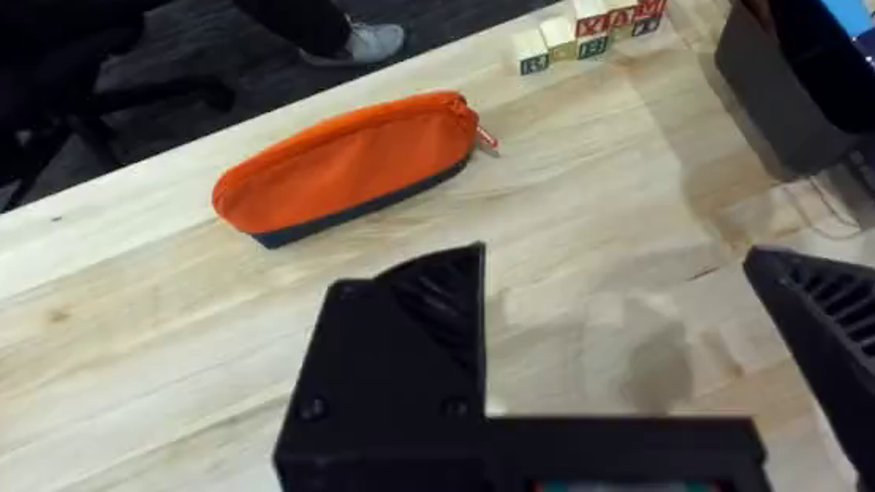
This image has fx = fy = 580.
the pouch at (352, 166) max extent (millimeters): 234
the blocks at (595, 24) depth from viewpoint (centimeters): 54.6
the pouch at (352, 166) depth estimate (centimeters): 49.0
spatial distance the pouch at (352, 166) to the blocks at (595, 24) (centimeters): 26.5
